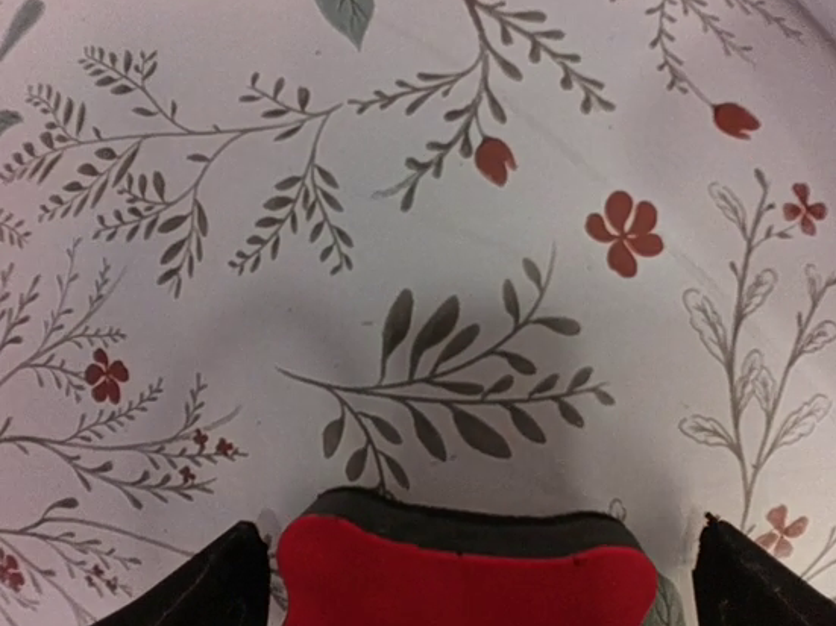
Is the red eraser within a radius of 30 mm around the gripper fingertips?
1. No
2. Yes
-> 2
